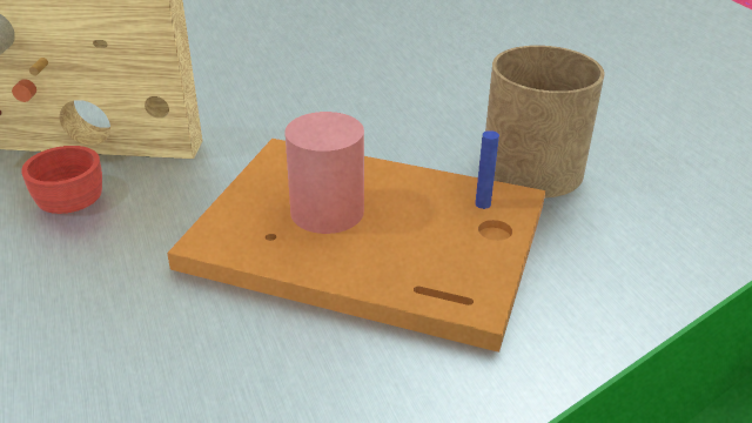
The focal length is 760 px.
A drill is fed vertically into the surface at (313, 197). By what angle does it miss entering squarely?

90°

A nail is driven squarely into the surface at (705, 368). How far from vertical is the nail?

90°

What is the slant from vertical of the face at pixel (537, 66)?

0°

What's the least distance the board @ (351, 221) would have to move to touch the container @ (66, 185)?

9 cm

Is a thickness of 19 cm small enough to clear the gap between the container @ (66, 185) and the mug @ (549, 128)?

Yes

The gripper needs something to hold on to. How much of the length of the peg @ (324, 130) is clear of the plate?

6 cm

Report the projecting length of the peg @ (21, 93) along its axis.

1 cm

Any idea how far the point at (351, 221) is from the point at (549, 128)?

15 cm

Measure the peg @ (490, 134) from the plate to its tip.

5 cm

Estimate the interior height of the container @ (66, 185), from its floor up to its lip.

2 cm

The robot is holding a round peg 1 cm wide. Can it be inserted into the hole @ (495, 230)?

Yes

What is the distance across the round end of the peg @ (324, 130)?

5 cm

